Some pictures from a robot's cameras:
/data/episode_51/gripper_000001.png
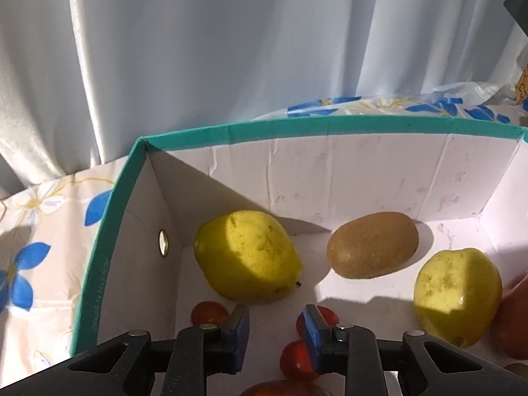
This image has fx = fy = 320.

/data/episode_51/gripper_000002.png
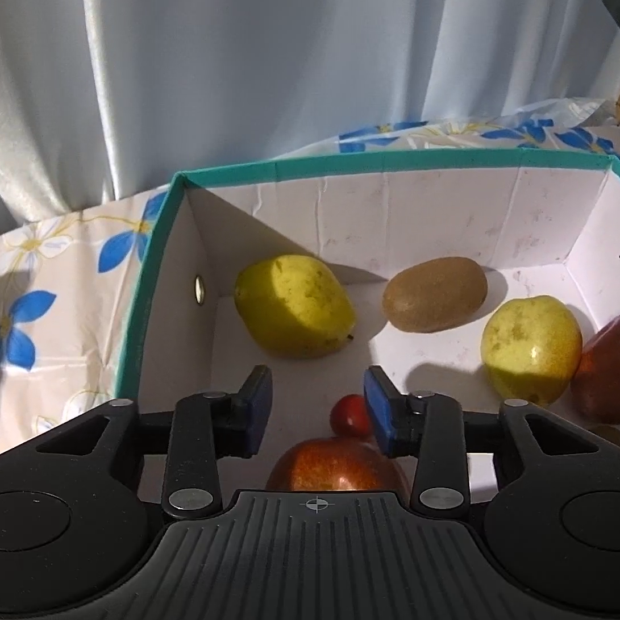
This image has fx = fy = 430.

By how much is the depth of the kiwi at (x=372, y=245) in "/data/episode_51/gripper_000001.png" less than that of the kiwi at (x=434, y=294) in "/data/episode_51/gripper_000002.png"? 0.040 meters
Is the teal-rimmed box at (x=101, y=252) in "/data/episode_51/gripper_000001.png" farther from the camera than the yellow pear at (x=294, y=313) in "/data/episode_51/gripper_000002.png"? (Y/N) N
